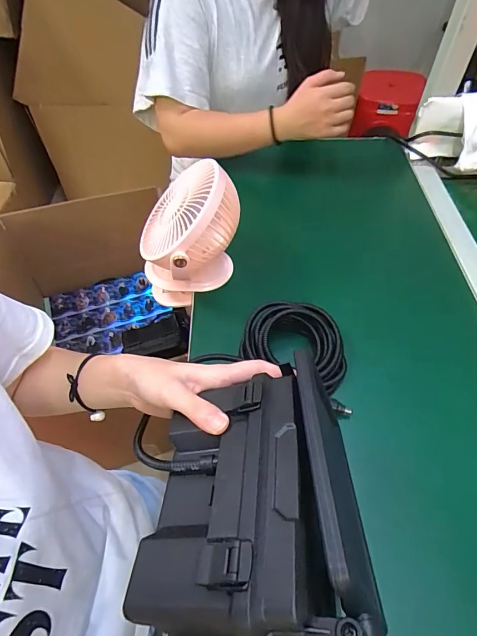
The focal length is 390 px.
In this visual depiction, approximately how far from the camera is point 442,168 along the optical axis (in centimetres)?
76.3

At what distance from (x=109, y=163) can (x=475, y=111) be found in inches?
54.97

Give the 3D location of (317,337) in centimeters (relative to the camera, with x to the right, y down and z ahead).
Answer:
(9.5, 2.4, 47.5)

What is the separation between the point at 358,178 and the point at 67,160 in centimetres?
137.5

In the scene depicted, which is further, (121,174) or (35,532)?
(121,174)

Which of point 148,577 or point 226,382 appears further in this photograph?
point 226,382

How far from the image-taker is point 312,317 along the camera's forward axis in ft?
1.574

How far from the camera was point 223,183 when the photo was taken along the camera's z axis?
0.452m

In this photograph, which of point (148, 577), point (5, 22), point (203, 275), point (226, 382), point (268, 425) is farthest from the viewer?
point (5, 22)

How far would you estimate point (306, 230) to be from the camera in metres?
0.756

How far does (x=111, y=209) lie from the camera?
1.215m

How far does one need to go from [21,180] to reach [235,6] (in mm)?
1213

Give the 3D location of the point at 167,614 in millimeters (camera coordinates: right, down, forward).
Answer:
(-41, 171, 226)

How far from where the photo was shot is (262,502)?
24.5cm

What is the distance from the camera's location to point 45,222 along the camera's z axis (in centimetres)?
124.5

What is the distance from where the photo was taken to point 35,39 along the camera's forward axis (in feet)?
4.392

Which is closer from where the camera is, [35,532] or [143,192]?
[35,532]

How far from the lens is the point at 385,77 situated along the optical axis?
1.685m

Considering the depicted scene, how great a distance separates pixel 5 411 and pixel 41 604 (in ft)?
0.513

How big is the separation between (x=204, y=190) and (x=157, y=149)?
123.3cm

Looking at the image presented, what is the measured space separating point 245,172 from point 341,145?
0.207 metres

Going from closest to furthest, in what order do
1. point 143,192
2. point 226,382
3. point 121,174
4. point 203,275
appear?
point 226,382 → point 203,275 → point 143,192 → point 121,174

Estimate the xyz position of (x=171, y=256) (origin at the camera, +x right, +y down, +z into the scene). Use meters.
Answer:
(-0.078, -0.072, 0.458)
